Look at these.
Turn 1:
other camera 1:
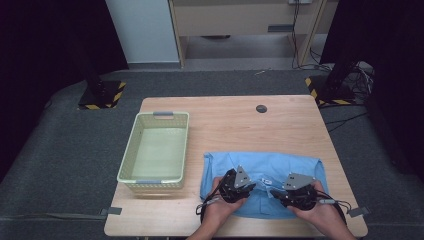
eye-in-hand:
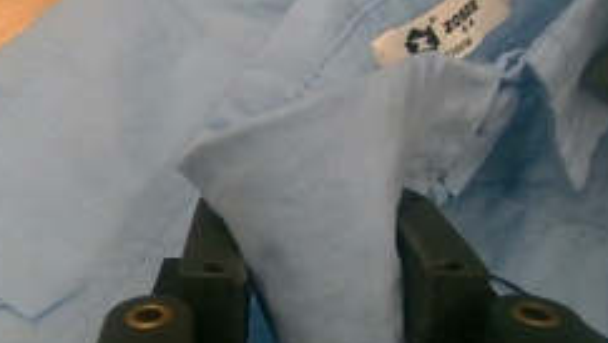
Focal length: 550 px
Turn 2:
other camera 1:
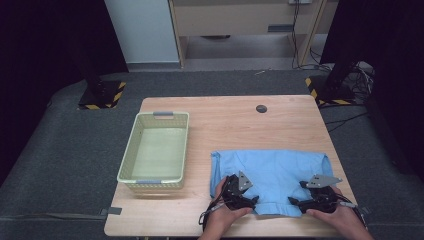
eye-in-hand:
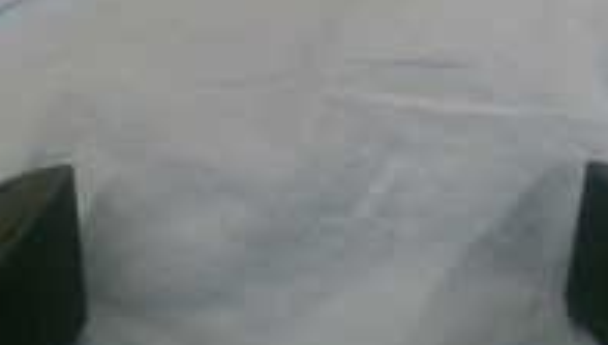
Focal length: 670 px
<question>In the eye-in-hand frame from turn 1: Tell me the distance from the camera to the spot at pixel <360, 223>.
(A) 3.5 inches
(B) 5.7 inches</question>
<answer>(A)</answer>
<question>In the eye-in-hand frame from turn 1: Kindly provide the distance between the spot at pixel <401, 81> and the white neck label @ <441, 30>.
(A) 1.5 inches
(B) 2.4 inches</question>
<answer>(A)</answer>
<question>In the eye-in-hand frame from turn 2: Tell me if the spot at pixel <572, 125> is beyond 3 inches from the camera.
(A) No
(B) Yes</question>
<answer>(B)</answer>
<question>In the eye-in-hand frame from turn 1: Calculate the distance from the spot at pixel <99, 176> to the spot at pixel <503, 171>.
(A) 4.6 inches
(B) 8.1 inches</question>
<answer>(A)</answer>
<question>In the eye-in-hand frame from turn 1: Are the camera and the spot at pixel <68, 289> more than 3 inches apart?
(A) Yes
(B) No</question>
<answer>(A)</answer>
